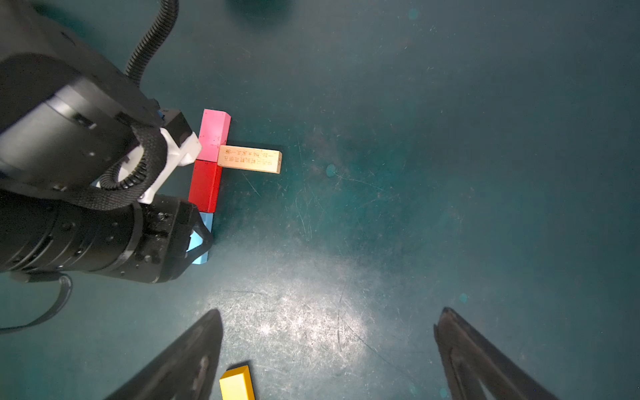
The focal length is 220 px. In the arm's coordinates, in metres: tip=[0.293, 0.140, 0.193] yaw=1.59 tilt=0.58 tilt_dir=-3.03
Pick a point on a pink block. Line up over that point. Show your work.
Pink block: pixel (216, 120)
Where the gripper would land: (332, 259)
Gap right in the image ≈ -0.148 m
Gap up in the image ≈ 0.162 m
Image right, in the arm's axes = (cos(yaw), sin(yaw)) = (cos(1.59), sin(1.59)) = (-0.019, 1.000)
Image up, in the arm's axes = (-sin(yaw), cos(yaw)) = (-1.000, -0.019)
Move = gap right × image right + gap up × image up = -0.148 × (-0.019, 1.000) + 0.162 × (-1.000, -0.019) = (-0.159, -0.151) m
New position = tip + move = (0.293, 0.140) + (-0.159, -0.151) = (0.134, -0.011) m
Length of the move = √((-0.159)² + (-0.151)²) = 0.219 m
Lined up before the move (within 0.02 m)? 0.219 ≥ 0.02, so no
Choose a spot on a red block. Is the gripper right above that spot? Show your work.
Red block: pixel (207, 172)
Where the gripper would land: (332, 259)
Gap right in the image ≈ -0.158 m
Gap up in the image ≈ 0.099 m
Image right, in the arm's axes = (cos(yaw), sin(yaw)) = (cos(1.59), sin(1.59)) = (-0.019, 1.000)
Image up, in the arm's axes = (-sin(yaw), cos(yaw)) = (-1.000, -0.019)
Move = gap right × image right + gap up × image up = -0.158 × (-0.019, 1.000) + 0.099 × (-1.000, -0.019) = (-0.096, -0.160) m
New position = tip + move = (0.293, 0.140) + (-0.096, -0.160) = (0.197, -0.020) m
Length of the move = √((-0.096)² + (-0.160)²) = 0.187 m
Lined up (within 0.02 m)? 0.187 ≥ 0.02, so no
